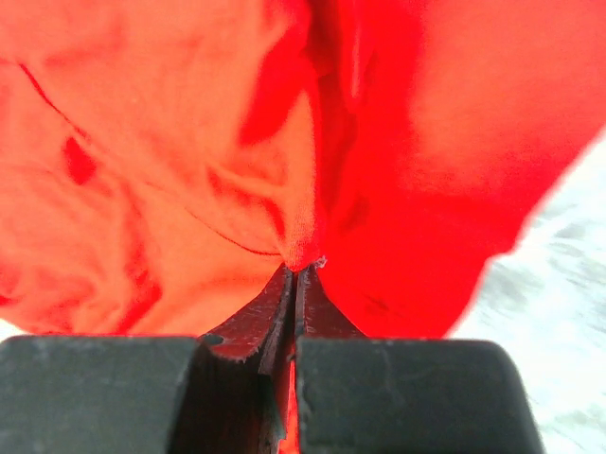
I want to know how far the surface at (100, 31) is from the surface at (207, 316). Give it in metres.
0.166
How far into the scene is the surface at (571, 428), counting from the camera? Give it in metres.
0.225
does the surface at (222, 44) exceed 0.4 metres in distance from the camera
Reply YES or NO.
NO
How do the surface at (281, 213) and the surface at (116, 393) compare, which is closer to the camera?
surface at (116, 393)
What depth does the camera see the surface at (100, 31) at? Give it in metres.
0.194
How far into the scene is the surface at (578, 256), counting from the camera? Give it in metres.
0.191
